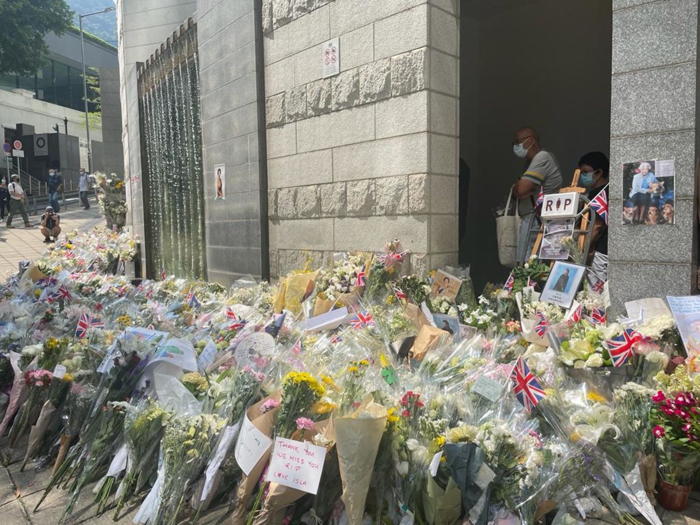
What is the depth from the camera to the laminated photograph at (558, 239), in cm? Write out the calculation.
Opposite edges: (556, 219), (556, 260)
Real span parallel to the image plane: about 33.4 cm
Span in the image = 260 - 219 = 41 px
Focal length: about 530 px
Depth = focal length * real span / span in the image = 530 * 33.4 / 41 = 431.8 cm
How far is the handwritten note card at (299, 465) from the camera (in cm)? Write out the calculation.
Opposite edges: (270, 458), (322, 471)
Real span parallel to the image plane: about 21.2 cm
Span in the image = sqrt((322 - 270)^2 + (471 - 458)^2) = 54 px
Depth = focal length * real span / span in the image = 530 * 21.2 / 54 = 208.1 cm
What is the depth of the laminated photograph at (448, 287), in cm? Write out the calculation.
Opposite edges: (432, 280), (459, 291)
Real span parallel to the image plane: about 25.0 cm
Span in the image = sqrt((459 - 432)^2 + (291 - 280)^2) = 29 px
Depth = focal length * real span / span in the image = 530 * 25.0 / 29 = 456.9 cm
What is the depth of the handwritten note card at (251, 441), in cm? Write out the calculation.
Opposite edges: (269, 437), (242, 472)
Real span parallel to the image plane: about 19.2 cm
Span in the image = sqrt((269 - 242)^2 + (472 - 437)^2) = 44 px
Depth = focal length * real span / span in the image = 530 * 19.2 / 44 = 231.3 cm
